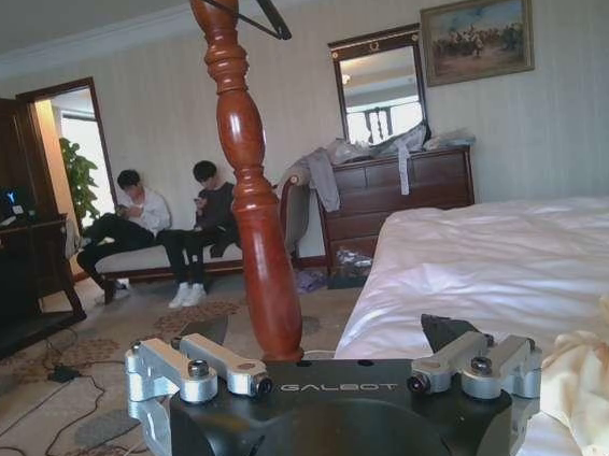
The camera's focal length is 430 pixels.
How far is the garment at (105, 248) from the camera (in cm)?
355.7
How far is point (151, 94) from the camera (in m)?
4.072
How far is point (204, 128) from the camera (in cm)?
400.0
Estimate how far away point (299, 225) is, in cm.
353.4
